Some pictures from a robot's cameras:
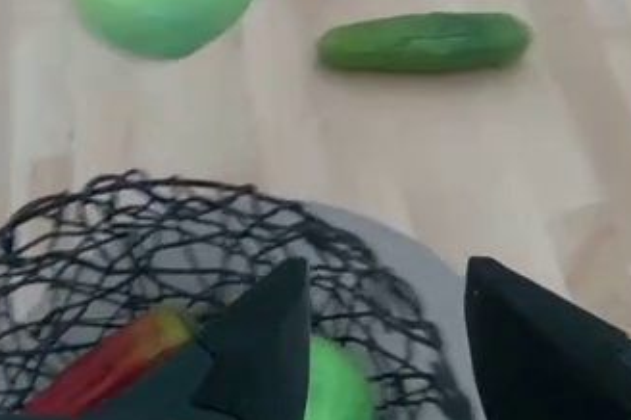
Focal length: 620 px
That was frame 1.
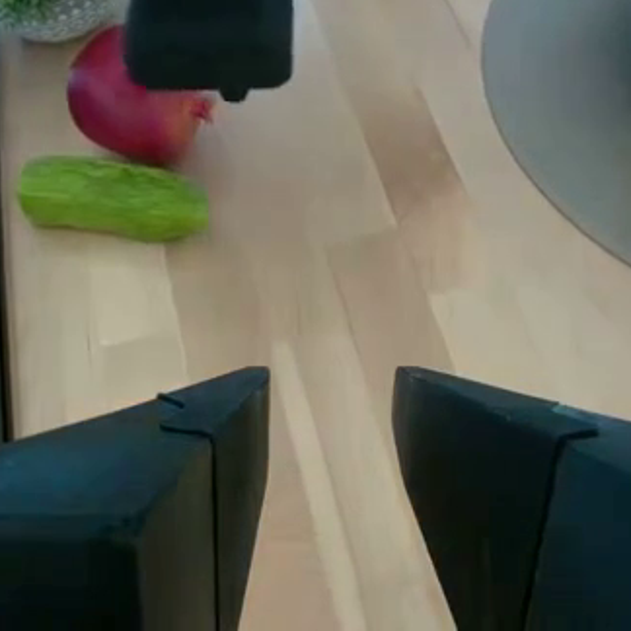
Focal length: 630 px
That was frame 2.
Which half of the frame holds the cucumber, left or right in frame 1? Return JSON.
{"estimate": "right"}
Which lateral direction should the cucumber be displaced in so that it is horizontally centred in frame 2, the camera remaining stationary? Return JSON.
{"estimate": "right"}
